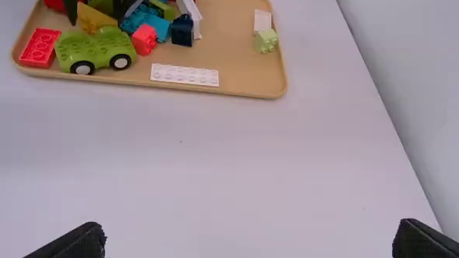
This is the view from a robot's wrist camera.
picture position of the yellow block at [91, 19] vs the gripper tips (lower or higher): higher
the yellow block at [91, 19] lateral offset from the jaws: left: 22.6 cm
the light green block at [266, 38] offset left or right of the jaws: right: 2.6 cm
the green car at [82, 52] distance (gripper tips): 39.4 cm
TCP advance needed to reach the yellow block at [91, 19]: 38.2 cm
